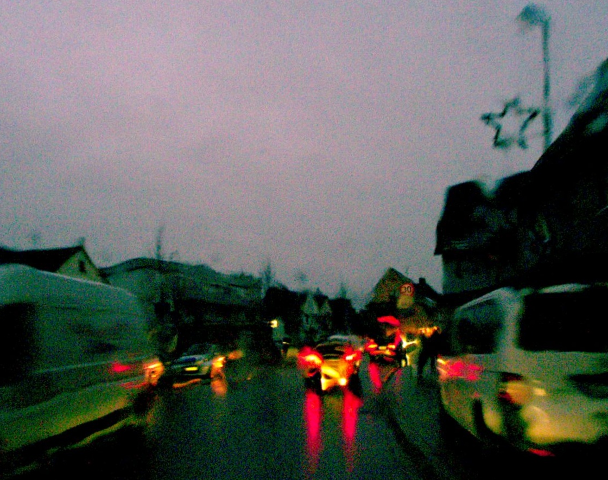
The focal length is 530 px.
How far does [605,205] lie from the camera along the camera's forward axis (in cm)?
1550

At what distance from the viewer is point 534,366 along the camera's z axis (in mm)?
4934

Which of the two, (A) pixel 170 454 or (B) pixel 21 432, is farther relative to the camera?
(A) pixel 170 454

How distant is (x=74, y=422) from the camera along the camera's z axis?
566 centimetres

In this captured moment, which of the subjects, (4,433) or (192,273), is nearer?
(4,433)

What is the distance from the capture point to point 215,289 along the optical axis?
208 feet

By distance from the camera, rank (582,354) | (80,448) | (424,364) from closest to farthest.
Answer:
(582,354)
(80,448)
(424,364)

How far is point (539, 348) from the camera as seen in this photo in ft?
16.3

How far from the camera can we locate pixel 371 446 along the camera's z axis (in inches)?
282

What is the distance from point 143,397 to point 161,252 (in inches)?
539

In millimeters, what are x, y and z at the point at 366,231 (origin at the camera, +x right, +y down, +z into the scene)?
(2443, -256, 21482)

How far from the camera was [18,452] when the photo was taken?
15.3ft

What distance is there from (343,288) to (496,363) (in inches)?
1670

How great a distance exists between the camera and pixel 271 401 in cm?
1291

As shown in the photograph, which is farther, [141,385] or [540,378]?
[141,385]

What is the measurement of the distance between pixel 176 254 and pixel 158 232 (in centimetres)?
114

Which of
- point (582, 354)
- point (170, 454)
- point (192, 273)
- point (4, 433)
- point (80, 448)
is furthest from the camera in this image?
point (192, 273)

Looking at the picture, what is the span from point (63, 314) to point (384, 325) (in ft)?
54.4

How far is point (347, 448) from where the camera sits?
6.88 m

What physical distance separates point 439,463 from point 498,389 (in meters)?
1.54

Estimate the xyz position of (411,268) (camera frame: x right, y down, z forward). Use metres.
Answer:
(4.21, 1.16, 21.16)

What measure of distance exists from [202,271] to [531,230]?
1784 inches

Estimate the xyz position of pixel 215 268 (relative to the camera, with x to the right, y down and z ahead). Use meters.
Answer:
(-12.43, 3.95, 73.19)
